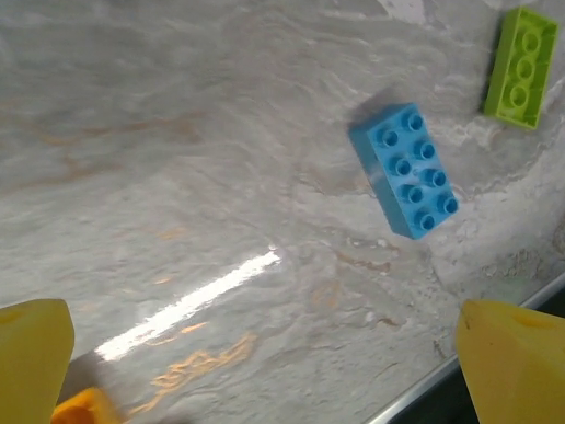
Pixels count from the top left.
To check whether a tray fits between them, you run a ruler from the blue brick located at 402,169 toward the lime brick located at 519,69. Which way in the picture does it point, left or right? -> right
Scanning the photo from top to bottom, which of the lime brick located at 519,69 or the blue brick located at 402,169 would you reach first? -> the lime brick
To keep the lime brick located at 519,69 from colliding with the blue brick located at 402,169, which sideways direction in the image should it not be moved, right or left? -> left
